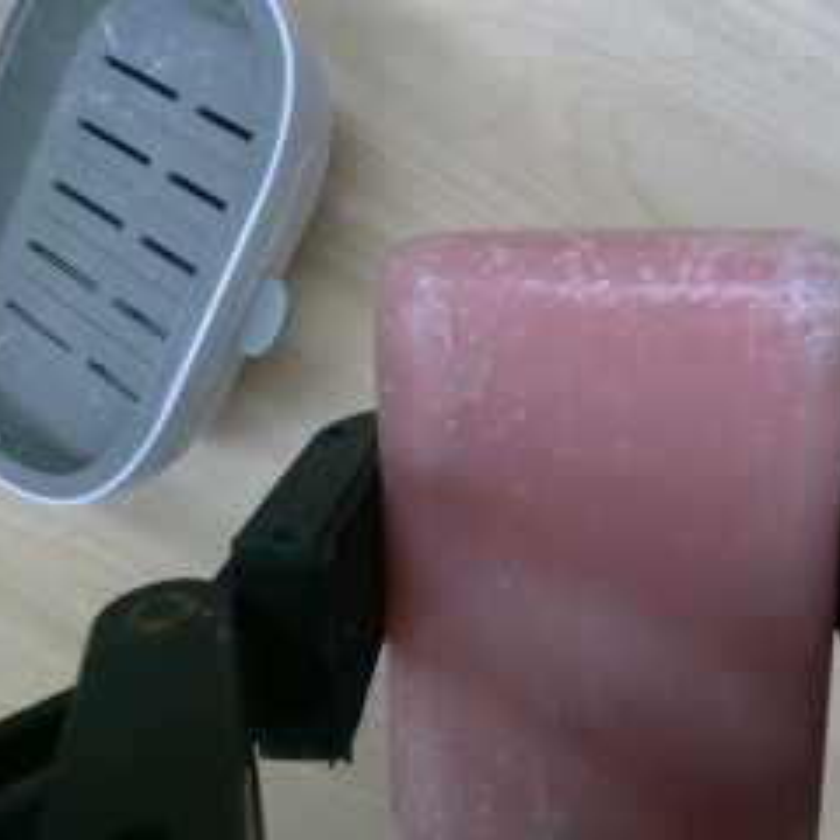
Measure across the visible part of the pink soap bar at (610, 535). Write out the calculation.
Actual span ~ 4.9 cm
Opposite edges: (386, 535), (834, 535)
Apparent span = 834 - 386 = 448 px
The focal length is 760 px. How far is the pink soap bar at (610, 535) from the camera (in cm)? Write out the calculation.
Depth = focal length * actual span / apparent span = 760 * 4.9 / 448 = 8.3 cm
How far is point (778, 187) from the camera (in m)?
0.200
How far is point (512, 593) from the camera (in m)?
0.082
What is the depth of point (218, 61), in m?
0.170
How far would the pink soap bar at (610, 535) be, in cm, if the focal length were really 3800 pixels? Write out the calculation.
Depth = focal length * actual span / apparent span = 3800 * 4.9 / 448 = 41.6 cm
